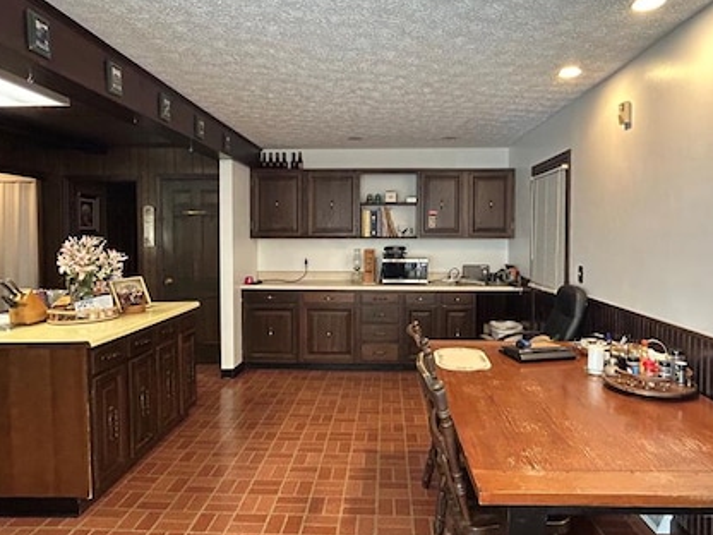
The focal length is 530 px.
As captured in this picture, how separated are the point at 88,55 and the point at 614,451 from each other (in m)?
2.82

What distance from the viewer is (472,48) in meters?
2.78

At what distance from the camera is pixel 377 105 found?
400 centimetres

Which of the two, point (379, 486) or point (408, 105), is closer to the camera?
point (379, 486)

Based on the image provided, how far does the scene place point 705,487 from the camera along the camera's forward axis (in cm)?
136

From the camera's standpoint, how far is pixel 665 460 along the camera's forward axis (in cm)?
153

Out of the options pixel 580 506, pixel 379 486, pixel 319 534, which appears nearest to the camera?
pixel 580 506

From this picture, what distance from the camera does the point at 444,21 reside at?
243 centimetres

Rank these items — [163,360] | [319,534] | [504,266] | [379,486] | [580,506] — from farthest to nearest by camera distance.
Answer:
[504,266]
[163,360]
[379,486]
[319,534]
[580,506]

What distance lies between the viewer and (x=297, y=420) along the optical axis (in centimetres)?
411

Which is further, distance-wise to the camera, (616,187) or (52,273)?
(52,273)

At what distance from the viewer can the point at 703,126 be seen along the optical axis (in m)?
2.28

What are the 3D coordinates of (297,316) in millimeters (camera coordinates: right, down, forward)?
(-616, 509, 5630)

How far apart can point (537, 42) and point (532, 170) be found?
7.80 feet

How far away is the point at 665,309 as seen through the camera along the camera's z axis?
8.57 ft

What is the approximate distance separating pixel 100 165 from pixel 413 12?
14.8 ft

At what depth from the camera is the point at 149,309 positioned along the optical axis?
3927 millimetres

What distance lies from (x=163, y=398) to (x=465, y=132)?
11.4 feet

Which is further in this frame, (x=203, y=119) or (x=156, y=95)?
(x=203, y=119)

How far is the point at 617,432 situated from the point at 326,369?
13.6ft

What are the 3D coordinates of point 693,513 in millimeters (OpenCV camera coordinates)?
(853, 621, 1335)

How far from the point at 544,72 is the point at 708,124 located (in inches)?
45.9

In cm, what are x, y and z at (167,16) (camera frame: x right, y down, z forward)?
(-85, -113, 238)
